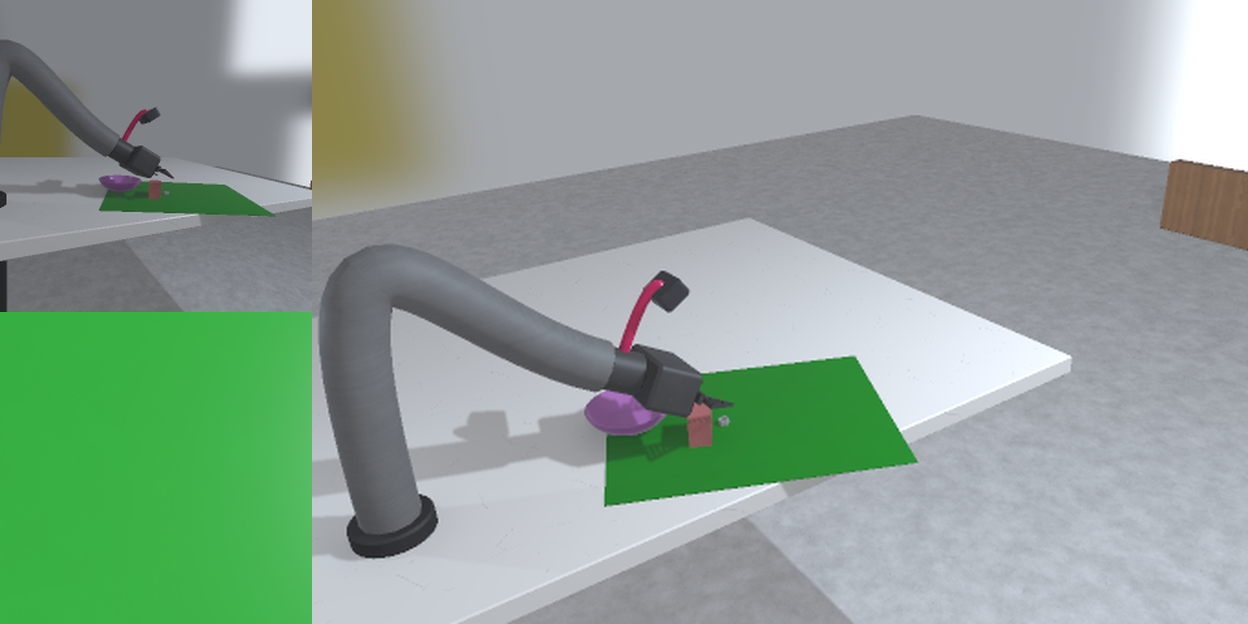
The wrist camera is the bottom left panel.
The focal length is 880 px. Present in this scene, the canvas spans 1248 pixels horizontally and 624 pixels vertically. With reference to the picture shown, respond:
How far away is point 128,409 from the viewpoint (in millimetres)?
226

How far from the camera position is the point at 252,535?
209 millimetres

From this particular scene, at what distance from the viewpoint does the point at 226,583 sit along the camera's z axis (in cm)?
20.3

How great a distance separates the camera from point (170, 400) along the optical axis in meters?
0.23
